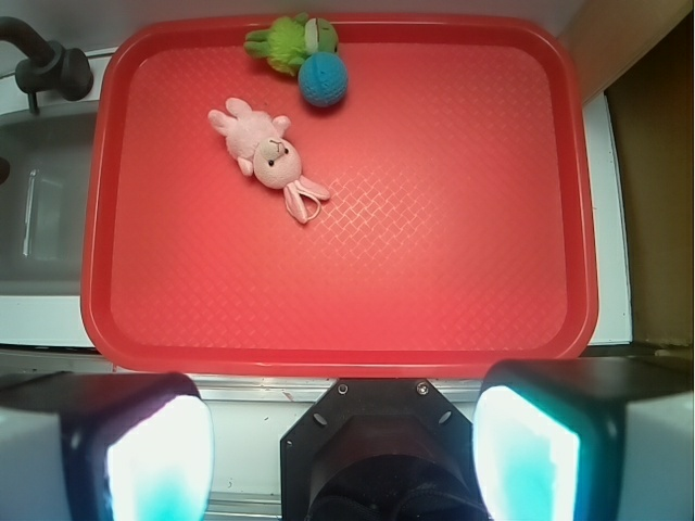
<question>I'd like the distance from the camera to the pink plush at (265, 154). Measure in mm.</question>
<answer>303 mm.</answer>
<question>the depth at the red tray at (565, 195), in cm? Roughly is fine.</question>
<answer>32 cm.</answer>
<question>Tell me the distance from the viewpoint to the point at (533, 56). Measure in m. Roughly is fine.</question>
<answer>0.33 m.</answer>
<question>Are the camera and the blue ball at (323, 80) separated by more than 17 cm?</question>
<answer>Yes.</answer>
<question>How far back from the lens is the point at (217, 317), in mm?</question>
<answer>314 mm.</answer>
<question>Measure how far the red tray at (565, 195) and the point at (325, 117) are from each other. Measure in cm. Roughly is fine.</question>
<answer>23 cm.</answer>
